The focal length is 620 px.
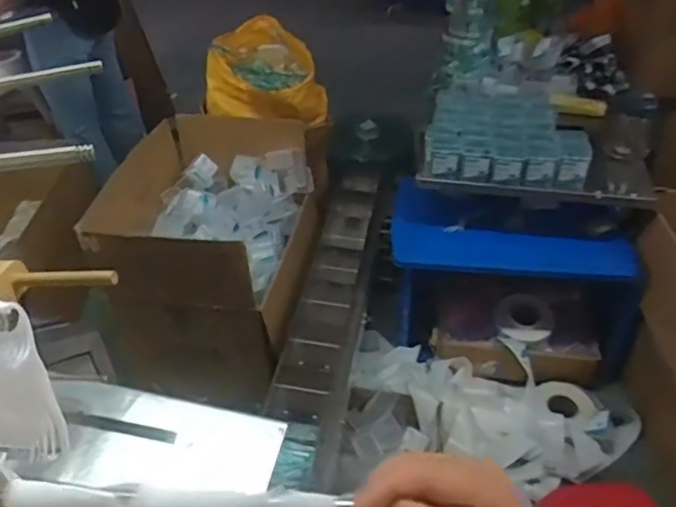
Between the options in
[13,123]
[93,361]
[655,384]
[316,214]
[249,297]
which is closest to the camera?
[93,361]

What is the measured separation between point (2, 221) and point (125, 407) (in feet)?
6.569

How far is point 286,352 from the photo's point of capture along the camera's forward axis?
158.7 cm

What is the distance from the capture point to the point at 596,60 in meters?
2.114

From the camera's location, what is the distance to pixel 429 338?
1.911 meters

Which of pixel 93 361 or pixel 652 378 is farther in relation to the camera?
pixel 652 378

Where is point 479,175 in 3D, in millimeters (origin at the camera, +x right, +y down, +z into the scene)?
(379, -210, 1662)

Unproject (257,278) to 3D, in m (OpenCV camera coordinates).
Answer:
(-0.221, 0.070, 1.695)

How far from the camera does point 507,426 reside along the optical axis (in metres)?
1.725

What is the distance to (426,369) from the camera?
184.4cm

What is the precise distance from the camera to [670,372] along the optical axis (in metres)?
1.639

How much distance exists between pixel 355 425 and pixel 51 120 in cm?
164.4

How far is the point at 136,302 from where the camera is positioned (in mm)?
1605

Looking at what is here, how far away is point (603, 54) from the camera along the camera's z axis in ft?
6.926

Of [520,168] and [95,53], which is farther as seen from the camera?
[95,53]

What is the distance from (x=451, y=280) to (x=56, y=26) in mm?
1521

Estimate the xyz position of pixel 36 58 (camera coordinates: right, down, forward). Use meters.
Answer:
(-1.015, -0.654, 2.049)

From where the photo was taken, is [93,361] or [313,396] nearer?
[93,361]

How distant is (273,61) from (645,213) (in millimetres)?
1268

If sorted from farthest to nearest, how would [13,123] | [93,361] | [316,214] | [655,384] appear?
1. [13,123]
2. [316,214]
3. [655,384]
4. [93,361]

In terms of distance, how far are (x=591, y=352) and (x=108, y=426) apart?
1612mm

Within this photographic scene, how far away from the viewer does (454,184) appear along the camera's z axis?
5.613 ft

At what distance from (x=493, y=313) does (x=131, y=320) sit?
3.483 ft
